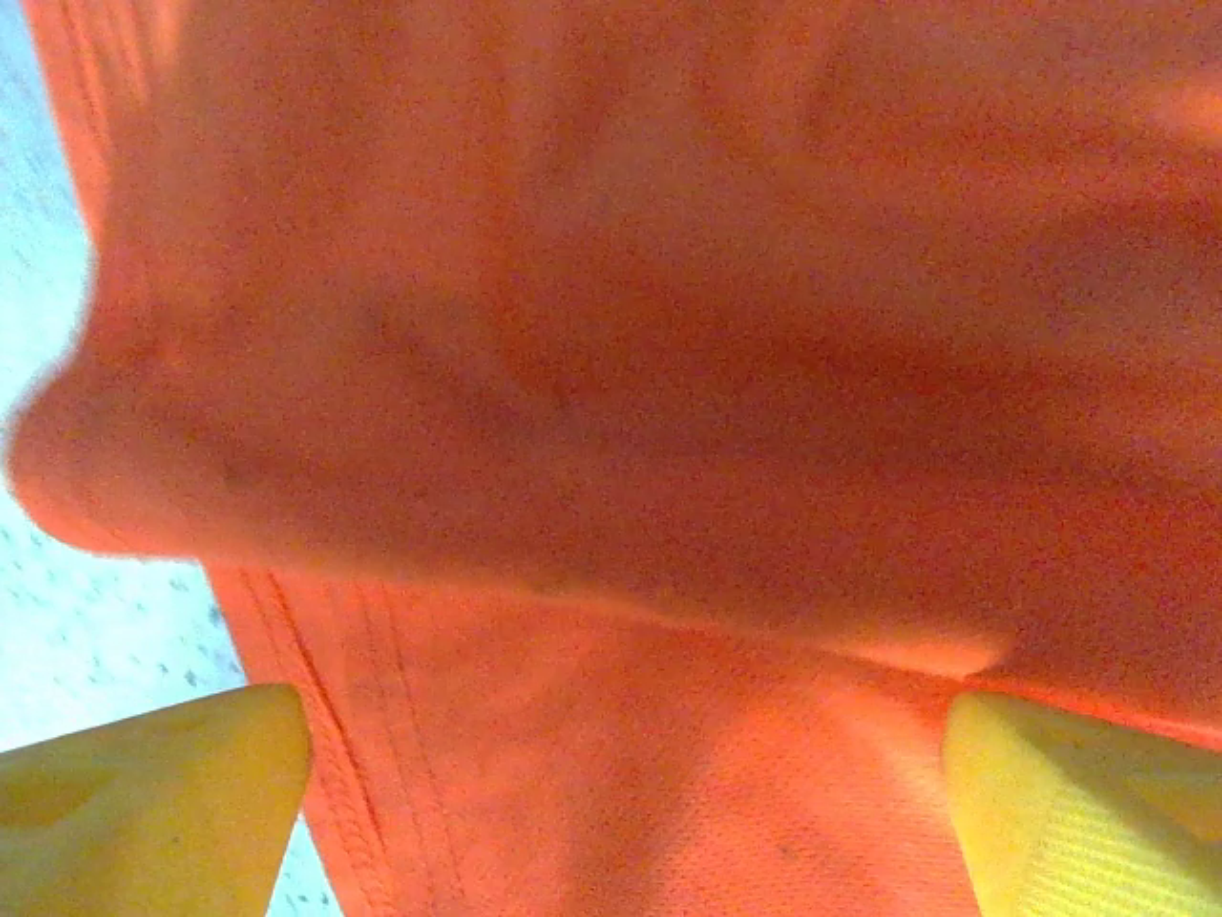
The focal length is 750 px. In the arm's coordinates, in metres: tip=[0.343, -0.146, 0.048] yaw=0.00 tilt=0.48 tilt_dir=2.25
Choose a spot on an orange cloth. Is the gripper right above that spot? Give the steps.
Orange cloth: at (587, 371)
Spot straight below the gripper: (678, 651)
Error right in the picture ≈ -0.014 m
Error up in the picture ≈ 0.045 m
Picture right, in the arm's axes = (cos(yaw), sin(yaw)) = (cos(0.00), sin(0.00)) = (1.000, 0.000)
Picture up, in the arm's axes = (-sin(yaw), cos(yaw)) = (0.000, 1.000)
Move = error right * picture right + error up * picture up = -0.014 * (1.000, 0.000) + 0.045 * (0.000, 1.000) = (-0.014, 0.045) m
New position = tip + move = (0.343, -0.146) + (-0.014, 0.045) = (0.329, -0.101) m
Distance to move = sqrt((-0.014)^2 + 0.045^2) = 0.047 m
Lined up (within 0.02 m)? 0.047 >= 0.02, so no
